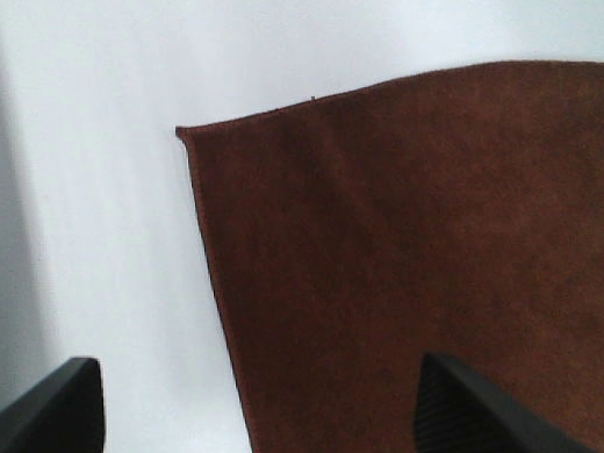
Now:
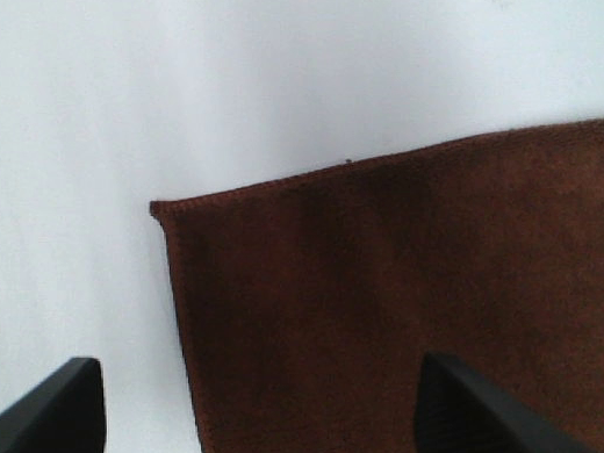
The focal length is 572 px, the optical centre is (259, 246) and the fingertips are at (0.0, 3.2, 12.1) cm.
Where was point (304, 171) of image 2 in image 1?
[283, 105]
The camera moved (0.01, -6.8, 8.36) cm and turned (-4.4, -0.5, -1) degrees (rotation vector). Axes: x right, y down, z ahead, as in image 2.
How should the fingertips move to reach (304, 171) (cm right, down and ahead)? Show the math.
In image 1: (283, 105)
Lens distortion: small
With the camera's turn undone = (283, 105) rotated by (4.4, 0.5, 1) degrees = (291, 58)
Disparity in y = 58 - 171 = -113 px
Pixels from centre = 58 - 246 = -188 px
Depth = (focal length × move down - pixels from centre × move ahead) / disparity = (572 × (-6.8) - (-188) × 8.36) / (-113) = (-3889.6 - (-1571.68)) / (-113) = -2317.92 / (-113) = 20.5 cm
Right of the camera = (x - centre x) × depth / focal length = (304 - 259) × 20.5 / 572 = 1.6 cm
Down from the camera = (y - centre y) × depth / focal length = (171 - 246) × 20.5 / 572 = -2.7 cm
Offset = (right, down, depth) - fingertips = (1.6, -2.7, 20.5) - (0.0, 3.2, 12.1) = (1.6, -5.9, 8.4) cm
Between the fingers? no
